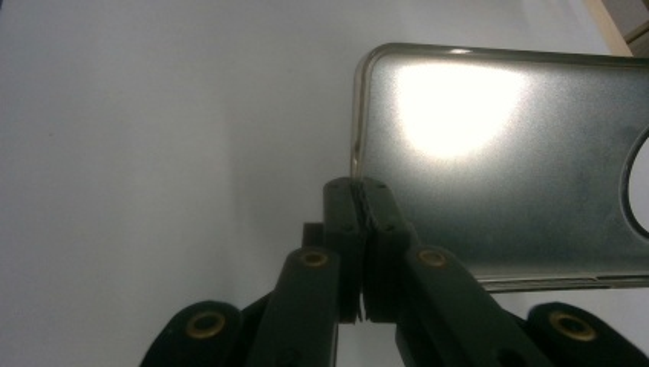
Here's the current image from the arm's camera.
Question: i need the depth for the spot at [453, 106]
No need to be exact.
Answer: About 4 inches.

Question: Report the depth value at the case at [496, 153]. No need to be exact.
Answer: About 4 inches.

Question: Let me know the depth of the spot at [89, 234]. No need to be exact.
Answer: About 6 inches.

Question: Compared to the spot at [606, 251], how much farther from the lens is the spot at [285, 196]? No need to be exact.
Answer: About 2 inches.

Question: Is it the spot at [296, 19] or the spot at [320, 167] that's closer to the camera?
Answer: The spot at [320, 167].

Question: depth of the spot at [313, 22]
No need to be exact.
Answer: About 9 inches.

